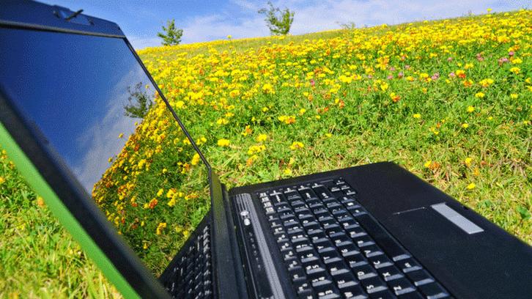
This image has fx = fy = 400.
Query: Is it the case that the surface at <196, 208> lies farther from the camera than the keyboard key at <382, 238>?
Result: yes
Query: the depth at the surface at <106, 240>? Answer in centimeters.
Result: 26
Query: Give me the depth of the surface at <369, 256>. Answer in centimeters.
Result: 43
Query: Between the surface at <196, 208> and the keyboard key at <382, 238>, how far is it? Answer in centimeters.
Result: 24
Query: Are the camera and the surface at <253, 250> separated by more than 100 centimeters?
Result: no
